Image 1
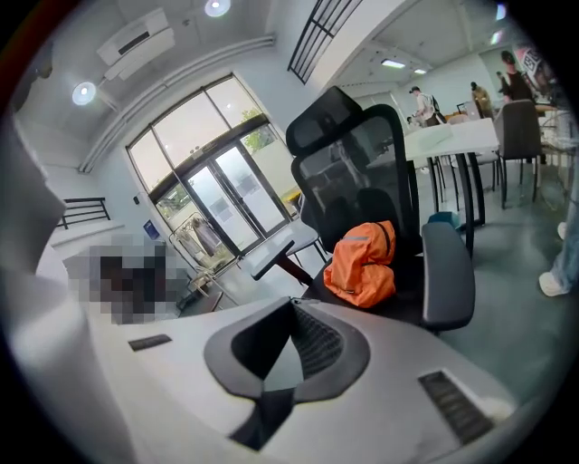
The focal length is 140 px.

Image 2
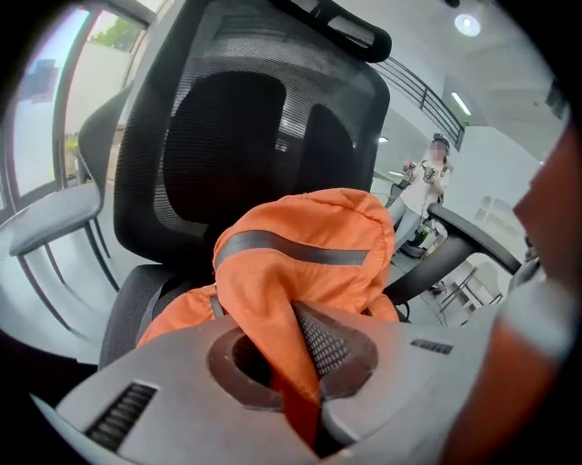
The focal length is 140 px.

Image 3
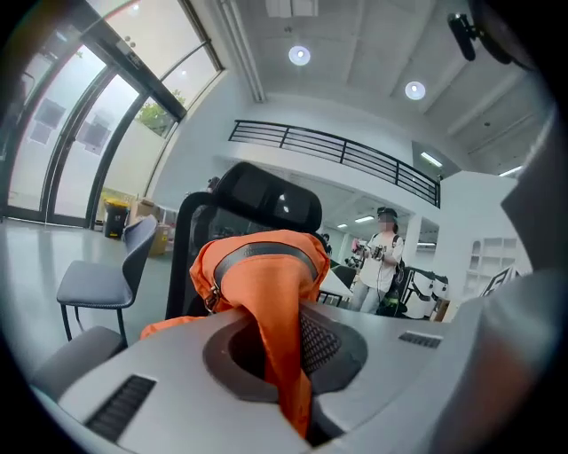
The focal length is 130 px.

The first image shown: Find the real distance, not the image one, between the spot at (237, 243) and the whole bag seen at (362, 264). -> The spot at (237, 243) and the whole bag seen at (362, 264) are 313.3 cm apart.
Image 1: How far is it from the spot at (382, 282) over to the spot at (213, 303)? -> The segment joining the spot at (382, 282) and the spot at (213, 303) has a length of 138.6 cm.
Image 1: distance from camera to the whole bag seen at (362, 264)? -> From where the picture was taken, the whole bag seen at (362, 264) is about 42.7 cm away.
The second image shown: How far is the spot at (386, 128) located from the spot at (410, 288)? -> The straight-line distance between the spot at (386, 128) and the spot at (410, 288) is 425.6 cm.
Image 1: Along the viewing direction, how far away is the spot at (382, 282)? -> The depth of the spot at (382, 282) is 35.9 cm.
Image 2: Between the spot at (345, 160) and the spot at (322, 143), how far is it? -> Taking depth into account, the spot at (322, 143) and the spot at (345, 160) are 6.1 cm apart.
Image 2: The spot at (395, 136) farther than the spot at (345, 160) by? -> Seen from the camera, the spot at (395, 136) lies further off than the spot at (345, 160) by about 249.1 cm.
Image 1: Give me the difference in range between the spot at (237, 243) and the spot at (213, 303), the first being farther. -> Relative to the camera, the spot at (237, 243) is deeper than the spot at (213, 303) by 203.0 cm.
